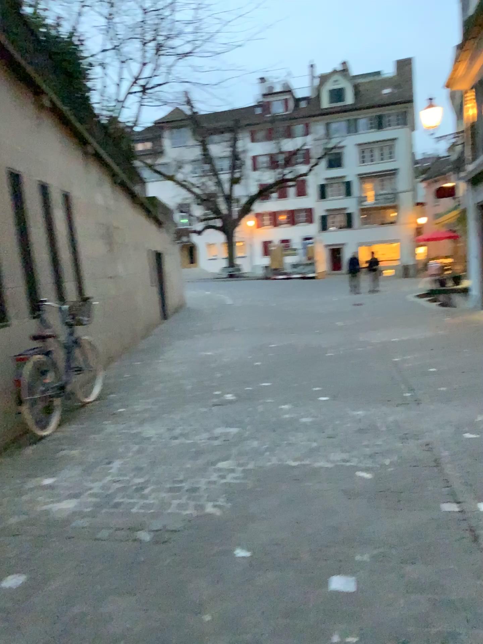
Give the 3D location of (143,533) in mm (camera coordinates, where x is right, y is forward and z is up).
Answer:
(-509, 2805, -1147)

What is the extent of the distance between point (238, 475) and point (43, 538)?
4.17 feet

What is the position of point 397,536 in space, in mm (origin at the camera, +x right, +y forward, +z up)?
(795, 2703, -1118)

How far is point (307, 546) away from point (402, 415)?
2350 millimetres

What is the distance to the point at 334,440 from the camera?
4152mm

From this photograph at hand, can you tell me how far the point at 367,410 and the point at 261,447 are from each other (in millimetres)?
1301

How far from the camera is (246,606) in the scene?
2.18m

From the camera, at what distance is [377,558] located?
2498mm

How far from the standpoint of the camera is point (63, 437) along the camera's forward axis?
14.6ft

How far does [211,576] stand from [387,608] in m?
0.77

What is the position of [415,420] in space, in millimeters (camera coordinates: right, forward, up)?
(1488, 4551, -896)

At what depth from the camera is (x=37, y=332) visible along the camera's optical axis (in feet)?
15.8

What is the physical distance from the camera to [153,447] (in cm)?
411

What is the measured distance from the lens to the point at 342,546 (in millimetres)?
2617

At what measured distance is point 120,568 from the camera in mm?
2484

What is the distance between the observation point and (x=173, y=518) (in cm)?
297
